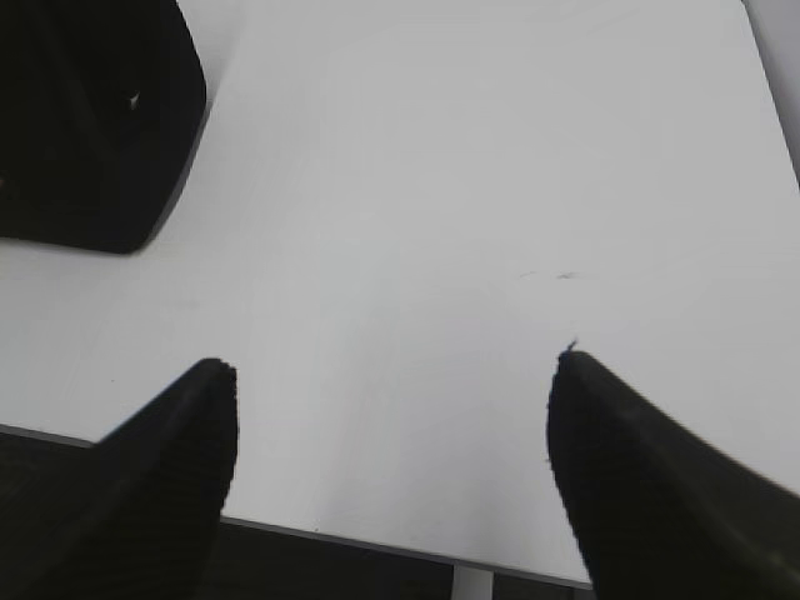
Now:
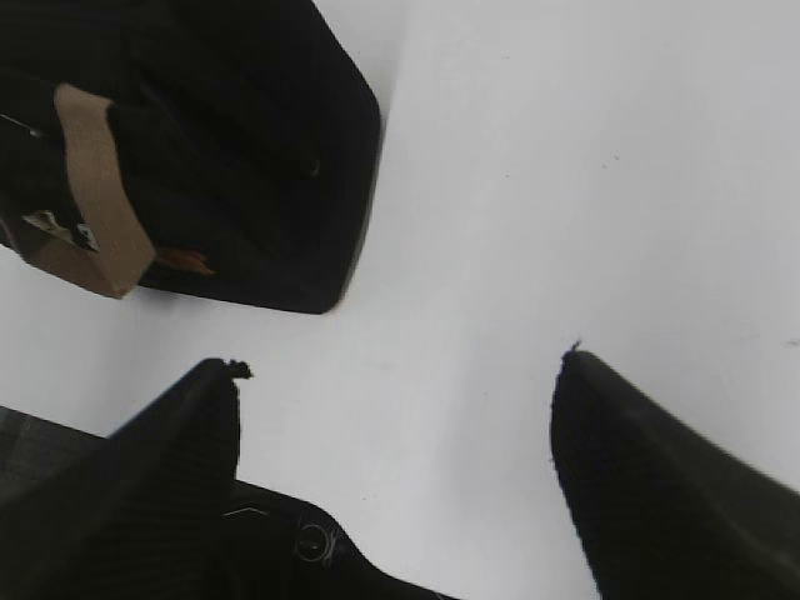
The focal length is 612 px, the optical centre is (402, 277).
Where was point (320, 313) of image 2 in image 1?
[123, 253]
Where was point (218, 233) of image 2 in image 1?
[18, 110]
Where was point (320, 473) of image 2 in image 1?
[104, 410]
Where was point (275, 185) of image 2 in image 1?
[90, 94]
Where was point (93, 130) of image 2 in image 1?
out of view
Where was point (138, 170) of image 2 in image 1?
out of view
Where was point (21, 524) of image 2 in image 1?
on the gripper
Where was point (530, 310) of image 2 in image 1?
[346, 255]
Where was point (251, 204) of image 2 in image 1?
[62, 85]
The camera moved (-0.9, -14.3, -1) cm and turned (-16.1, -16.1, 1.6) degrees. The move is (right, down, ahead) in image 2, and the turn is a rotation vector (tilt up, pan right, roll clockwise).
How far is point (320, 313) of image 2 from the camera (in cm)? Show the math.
Match in image 1: (123, 253)
Lens distortion: small
Corrected for the turn = (123, 253) rotated by (16.1, 16.1, -1.6) degrees = (301, 88)
Disparity in y = 88 - 313 = -225 px
Pixels from centre = 88 - 277 = -189 px
Depth = (focal length * move down - pixels from centre * move ahead) / disparity = (612 * (-14.3) - (-189) * (-1)) / (-225) = (-8751.6 - 189) / (-225) = -8940.6 / (-225) = 39.7 cm
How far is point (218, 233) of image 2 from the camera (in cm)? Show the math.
Match in image 1: (18, 110)
Lens distortion: small
Corrected for the turn = (18, 110) rotated by (16.1, 16.1, -1.6) degrees = (192, -50)
Disparity in y = -50 - 233 = -283 px
Pixels from centre = -50 - 277 = -327 px
Depth = (focal length * move down - pixels from centre * move ahead) / disparity = (612 * (-14.3) - (-327) * (-1)) / (-283) = (-8751.6 - 327) / (-283) = -9078.6 / (-283) = 32.1 cm
